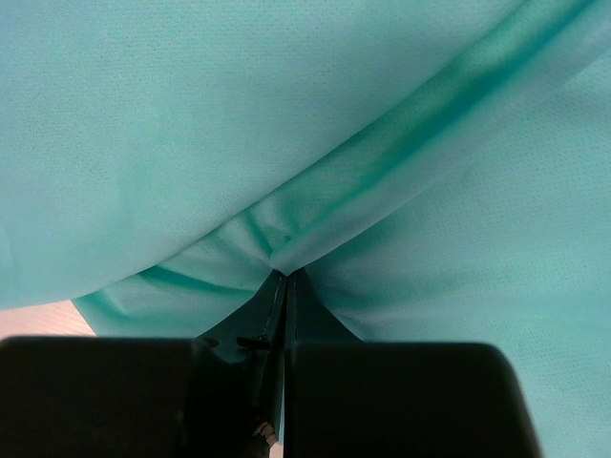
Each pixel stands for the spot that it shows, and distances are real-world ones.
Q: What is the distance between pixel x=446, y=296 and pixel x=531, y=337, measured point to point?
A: about 1.4 inches
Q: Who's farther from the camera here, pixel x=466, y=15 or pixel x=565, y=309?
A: pixel x=565, y=309
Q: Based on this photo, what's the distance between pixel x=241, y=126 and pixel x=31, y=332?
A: about 6.4 inches
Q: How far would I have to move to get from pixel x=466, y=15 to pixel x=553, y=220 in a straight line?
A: about 2.5 inches
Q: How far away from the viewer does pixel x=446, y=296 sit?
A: about 5.1 inches
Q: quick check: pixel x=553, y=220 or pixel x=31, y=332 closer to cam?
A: pixel x=553, y=220
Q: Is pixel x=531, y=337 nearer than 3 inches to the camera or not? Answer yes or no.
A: no
